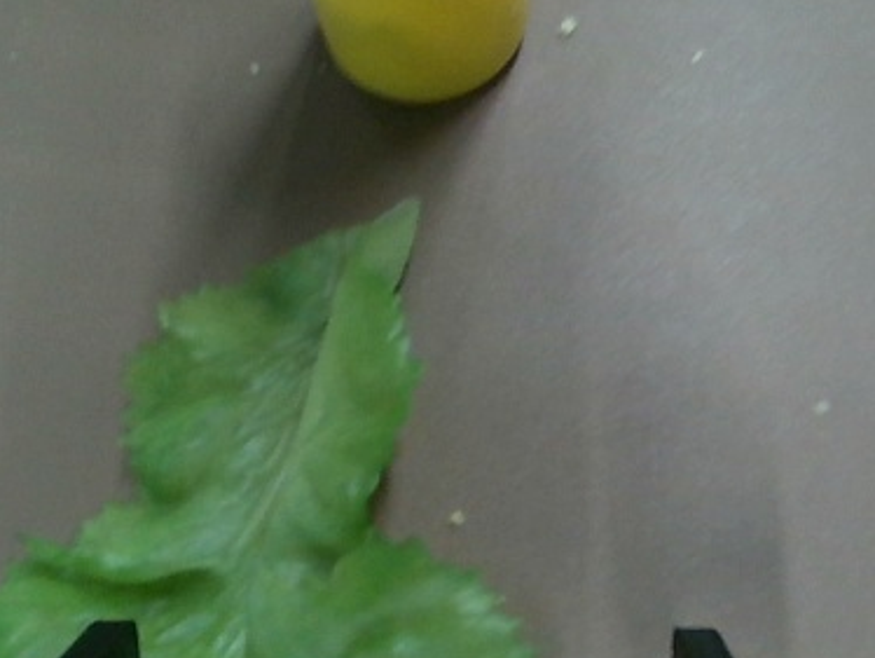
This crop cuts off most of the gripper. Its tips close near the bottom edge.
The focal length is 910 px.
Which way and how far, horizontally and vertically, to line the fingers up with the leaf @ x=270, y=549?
0.025 m to the left and 0.019 m up

